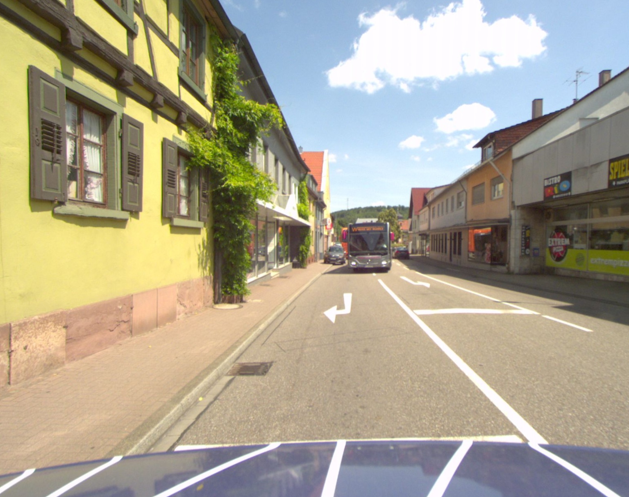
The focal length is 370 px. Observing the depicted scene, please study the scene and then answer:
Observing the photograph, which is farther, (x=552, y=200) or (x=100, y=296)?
(x=552, y=200)

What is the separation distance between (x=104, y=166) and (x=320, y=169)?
4360 cm

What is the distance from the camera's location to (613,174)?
11.9 meters

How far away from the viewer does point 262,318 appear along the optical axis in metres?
8.43

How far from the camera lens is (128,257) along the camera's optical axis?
5.93 meters

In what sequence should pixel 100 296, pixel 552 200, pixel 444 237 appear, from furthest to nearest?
pixel 444 237 > pixel 552 200 > pixel 100 296

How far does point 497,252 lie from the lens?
22.5 metres

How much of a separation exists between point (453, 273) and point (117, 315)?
840 inches

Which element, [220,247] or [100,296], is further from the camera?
[220,247]

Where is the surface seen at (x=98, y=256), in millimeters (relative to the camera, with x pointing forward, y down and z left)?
(5271, 112, 2877)

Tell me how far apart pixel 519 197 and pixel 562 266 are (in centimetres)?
409

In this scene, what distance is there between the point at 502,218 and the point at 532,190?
3597 millimetres

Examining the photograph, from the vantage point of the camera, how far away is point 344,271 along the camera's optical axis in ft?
81.5

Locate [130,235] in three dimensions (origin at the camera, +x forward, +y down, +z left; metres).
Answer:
(6.00, -0.19, 2.79)

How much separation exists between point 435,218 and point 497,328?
123 feet

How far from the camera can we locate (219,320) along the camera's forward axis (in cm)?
816

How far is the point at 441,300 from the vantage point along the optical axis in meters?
10.7

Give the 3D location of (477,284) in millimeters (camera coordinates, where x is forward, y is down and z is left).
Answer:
(16234, 1628, -7430)

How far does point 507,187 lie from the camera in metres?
19.9

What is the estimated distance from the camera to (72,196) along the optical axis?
504 cm

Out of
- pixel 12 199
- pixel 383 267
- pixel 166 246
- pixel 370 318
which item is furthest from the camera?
pixel 383 267

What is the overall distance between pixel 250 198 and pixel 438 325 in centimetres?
505

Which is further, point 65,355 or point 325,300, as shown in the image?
point 325,300
